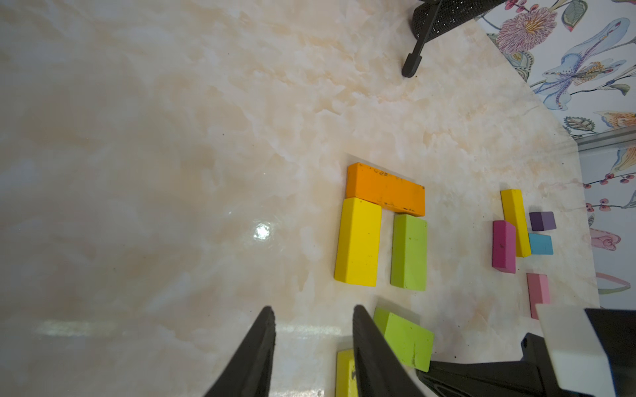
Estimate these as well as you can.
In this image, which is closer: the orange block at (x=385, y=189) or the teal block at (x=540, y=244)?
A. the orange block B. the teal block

A

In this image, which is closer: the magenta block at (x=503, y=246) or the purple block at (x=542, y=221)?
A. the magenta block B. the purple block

A

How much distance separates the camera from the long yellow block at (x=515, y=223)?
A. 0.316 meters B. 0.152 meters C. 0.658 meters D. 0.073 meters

A

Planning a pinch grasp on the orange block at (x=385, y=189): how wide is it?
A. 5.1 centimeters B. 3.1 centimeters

B

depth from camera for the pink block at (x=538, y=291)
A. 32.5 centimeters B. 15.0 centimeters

A

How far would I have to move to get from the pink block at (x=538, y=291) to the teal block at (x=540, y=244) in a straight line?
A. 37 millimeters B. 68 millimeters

B

